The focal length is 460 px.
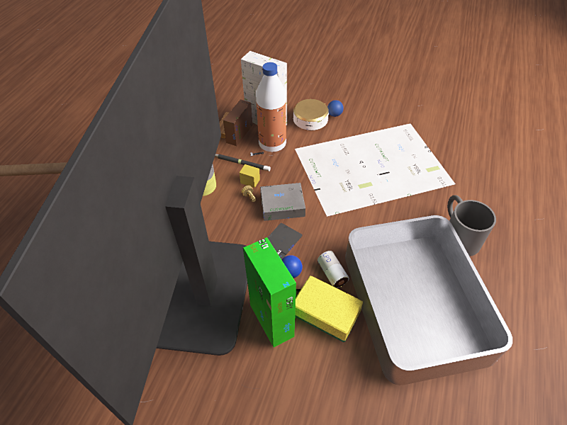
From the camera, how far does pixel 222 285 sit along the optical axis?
0.822 metres

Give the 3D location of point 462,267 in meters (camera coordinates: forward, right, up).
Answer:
(0.811, 0.319, -0.098)

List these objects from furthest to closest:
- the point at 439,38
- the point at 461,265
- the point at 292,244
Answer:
the point at 439,38, the point at 292,244, the point at 461,265

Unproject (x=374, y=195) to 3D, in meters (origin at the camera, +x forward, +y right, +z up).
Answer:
(0.968, 0.194, 0.037)

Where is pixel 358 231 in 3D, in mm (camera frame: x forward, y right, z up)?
(833, 138, -36)

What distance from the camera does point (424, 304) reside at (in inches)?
31.65

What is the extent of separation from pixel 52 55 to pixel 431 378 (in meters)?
1.290

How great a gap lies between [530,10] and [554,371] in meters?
1.209

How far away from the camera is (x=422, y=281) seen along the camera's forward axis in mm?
833

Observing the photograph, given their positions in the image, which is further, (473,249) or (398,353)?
(473,249)

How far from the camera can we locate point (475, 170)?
101.3cm

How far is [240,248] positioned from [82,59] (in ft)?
2.703

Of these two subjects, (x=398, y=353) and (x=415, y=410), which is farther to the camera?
(x=398, y=353)

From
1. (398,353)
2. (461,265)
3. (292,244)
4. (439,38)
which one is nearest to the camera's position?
(398,353)

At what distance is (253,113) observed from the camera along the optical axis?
1.092 m

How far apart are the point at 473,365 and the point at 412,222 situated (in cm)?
26.4

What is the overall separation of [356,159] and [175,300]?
509 mm

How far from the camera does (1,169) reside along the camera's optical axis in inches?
30.43

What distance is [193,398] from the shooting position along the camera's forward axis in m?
0.708

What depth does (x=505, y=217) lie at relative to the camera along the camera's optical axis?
0.928 meters

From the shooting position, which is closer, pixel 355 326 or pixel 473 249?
pixel 355 326

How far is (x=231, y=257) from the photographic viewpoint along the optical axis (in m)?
0.859

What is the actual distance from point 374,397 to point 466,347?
0.592ft
